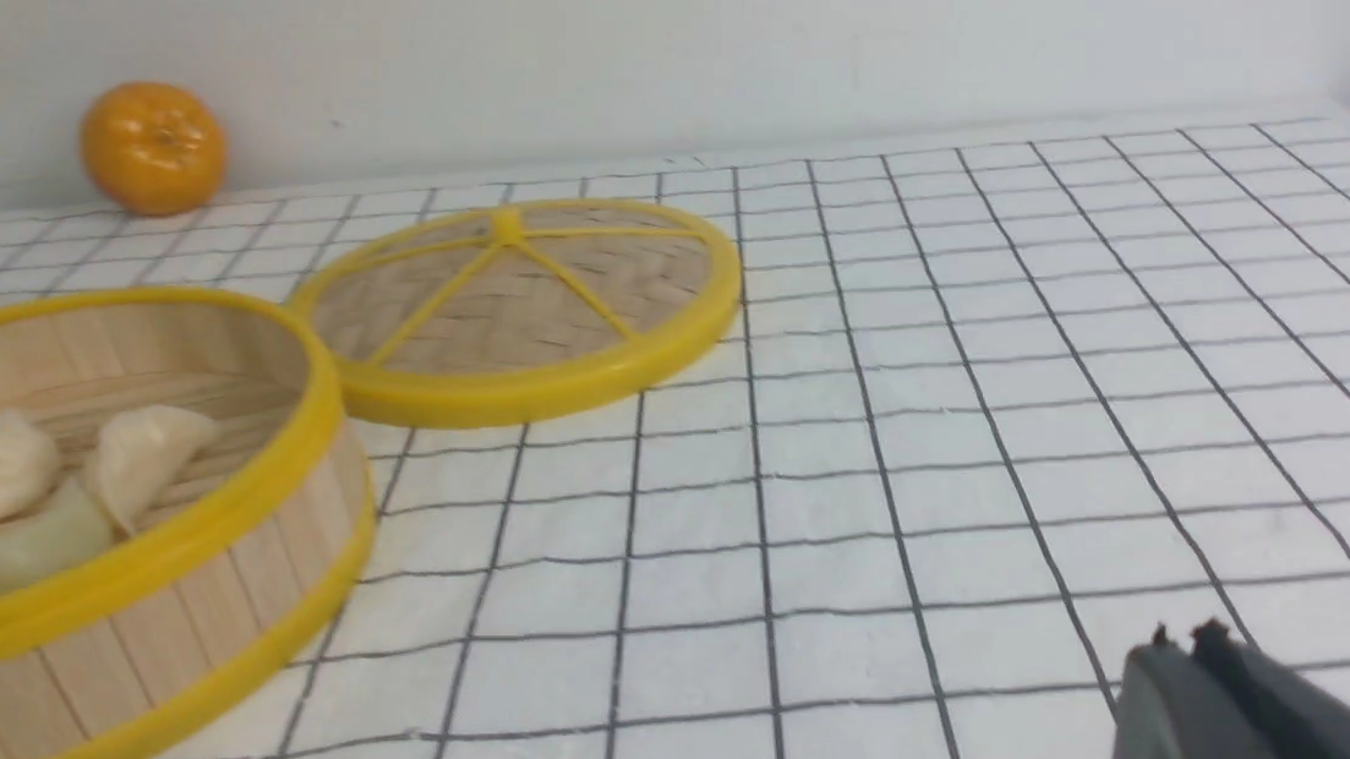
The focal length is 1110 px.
Query: Quick one: is the dumpling seen at column 153, row 436 under 10mm wide?
A: Yes
B: No
Result: B
Query: how long is the dumpling seen at column 153, row 436
A: 25mm
B: 45mm
Result: B
Query: Estimate the camera's range to the dumpling seen at column 153, row 436.
A: 1799mm
B: 388mm
C: 835mm
Result: B
